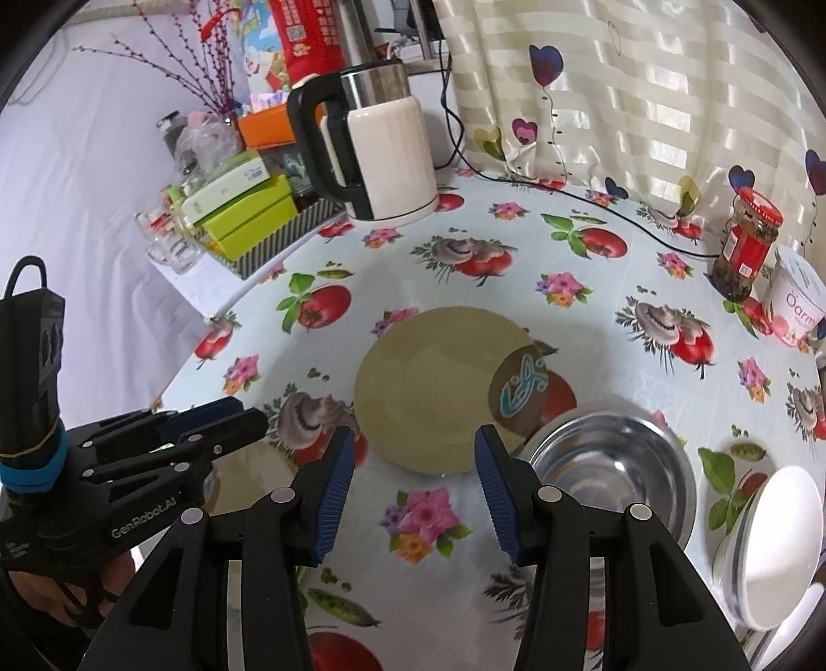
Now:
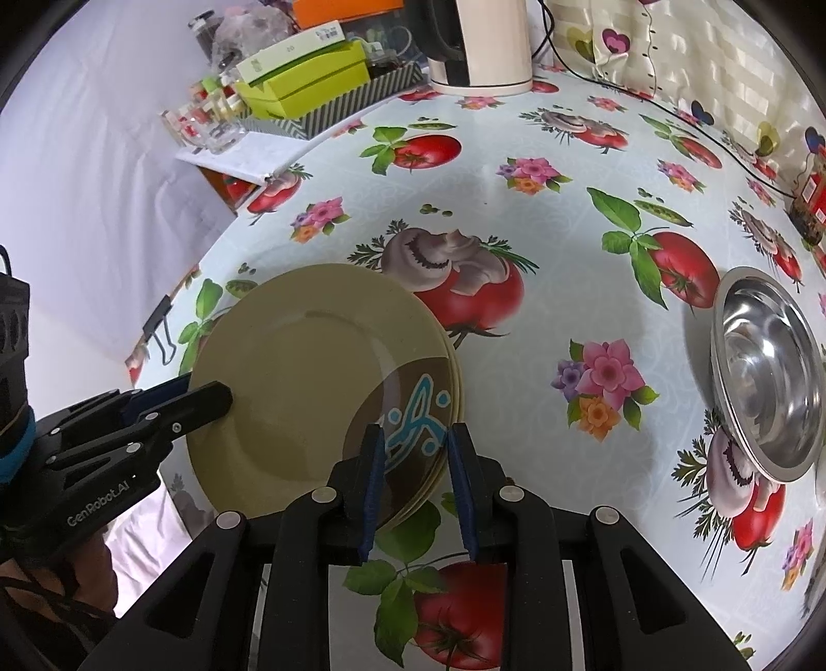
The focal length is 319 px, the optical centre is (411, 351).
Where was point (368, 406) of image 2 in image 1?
hidden
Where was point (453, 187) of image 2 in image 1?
[336, 347]
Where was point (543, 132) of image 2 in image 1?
[426, 271]
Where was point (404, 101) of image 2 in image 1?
[321, 239]
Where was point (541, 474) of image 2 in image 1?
[369, 583]
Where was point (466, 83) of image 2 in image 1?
[371, 217]
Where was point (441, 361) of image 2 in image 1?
hidden
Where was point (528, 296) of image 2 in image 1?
[371, 454]
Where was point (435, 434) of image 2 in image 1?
hidden
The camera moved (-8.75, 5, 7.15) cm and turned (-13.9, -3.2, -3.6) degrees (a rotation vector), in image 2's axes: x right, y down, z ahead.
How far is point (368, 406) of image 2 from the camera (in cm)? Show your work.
In image 1: hidden, so can't triangulate
Estimated depth ≈ 14.1 cm
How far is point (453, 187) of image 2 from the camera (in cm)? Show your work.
In image 1: (336, 347)
Lens distortion: too large to triangulate
Estimated depth ≈ 22.6 cm
